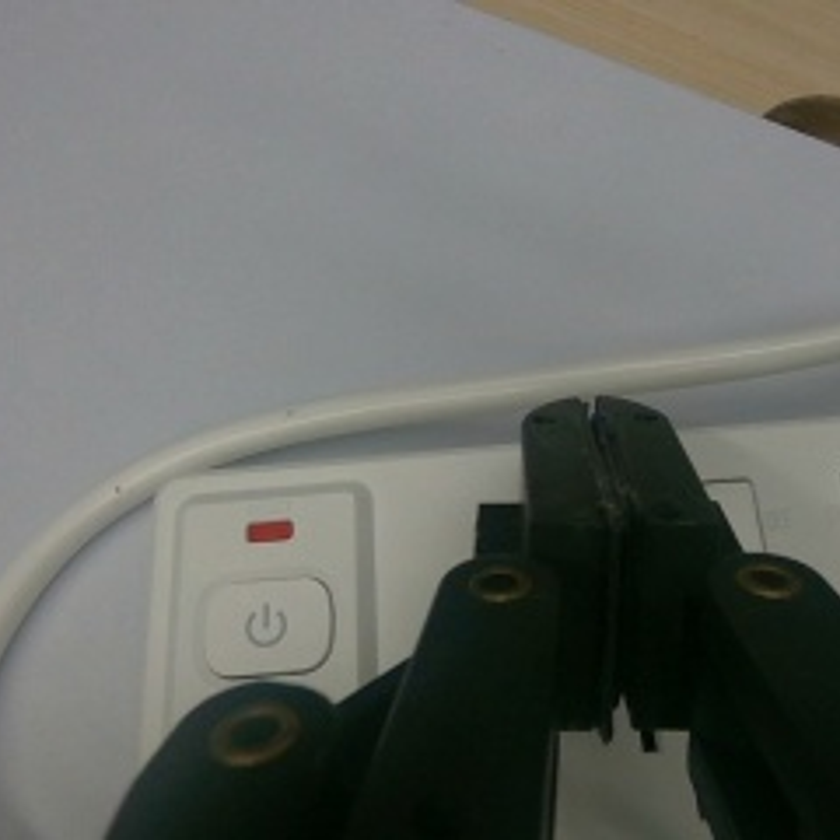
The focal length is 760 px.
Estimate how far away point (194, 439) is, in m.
0.14
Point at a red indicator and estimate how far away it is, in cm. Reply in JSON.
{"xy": [264, 533], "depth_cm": 11.2}
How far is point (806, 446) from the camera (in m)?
0.12
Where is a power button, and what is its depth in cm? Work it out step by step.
Pixel: (271, 617)
Edges: (203, 632), (332, 623)
Size in the image = √((332 − 203)² + (632 − 623)²) = 129 px
Real size ≈ 1.8 cm
Depth = focal length × real size / size in the image = 760 × 1.8 / 129 = 10.6 cm
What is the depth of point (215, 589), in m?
0.11
